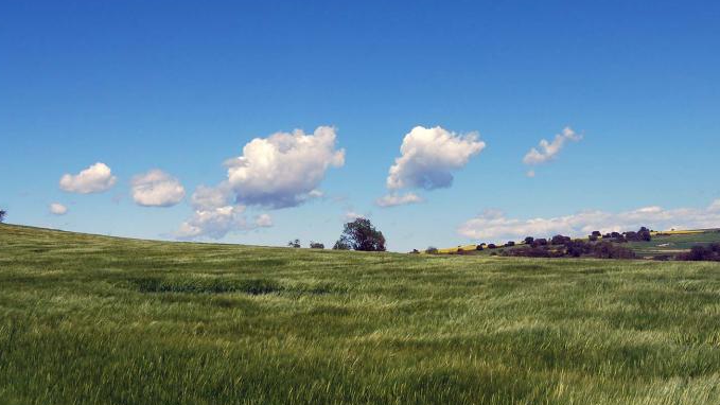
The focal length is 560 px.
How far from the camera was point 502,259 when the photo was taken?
25.3 meters

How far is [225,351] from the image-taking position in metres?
5.00

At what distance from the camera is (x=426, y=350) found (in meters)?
5.23

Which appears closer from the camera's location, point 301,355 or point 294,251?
point 301,355

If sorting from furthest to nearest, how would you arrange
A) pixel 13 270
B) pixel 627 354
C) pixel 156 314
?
pixel 13 270
pixel 156 314
pixel 627 354

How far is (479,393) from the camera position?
3.72m

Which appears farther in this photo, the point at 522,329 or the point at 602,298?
the point at 602,298

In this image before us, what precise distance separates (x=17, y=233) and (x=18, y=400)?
225 feet

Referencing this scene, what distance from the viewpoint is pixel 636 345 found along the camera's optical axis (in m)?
5.37

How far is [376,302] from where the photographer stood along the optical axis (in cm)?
885

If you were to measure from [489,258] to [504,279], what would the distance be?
48.9 feet

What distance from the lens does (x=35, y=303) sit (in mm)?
8325

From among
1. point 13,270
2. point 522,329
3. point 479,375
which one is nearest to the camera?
point 479,375

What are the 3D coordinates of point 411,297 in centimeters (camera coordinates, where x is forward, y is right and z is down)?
(971, 91, 166)

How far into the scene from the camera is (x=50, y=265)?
18.2 meters

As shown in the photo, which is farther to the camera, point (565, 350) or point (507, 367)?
point (565, 350)

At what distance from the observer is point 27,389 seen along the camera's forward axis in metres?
3.93

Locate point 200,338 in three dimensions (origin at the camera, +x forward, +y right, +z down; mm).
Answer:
(5681, -1594, 1377)

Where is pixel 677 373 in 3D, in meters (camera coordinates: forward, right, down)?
(4.35, 2.53, 1.37)

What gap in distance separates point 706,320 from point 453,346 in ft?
12.1

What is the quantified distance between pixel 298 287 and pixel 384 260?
11.3m

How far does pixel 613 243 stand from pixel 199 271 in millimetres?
74358

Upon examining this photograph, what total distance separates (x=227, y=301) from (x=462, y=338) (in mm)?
4670
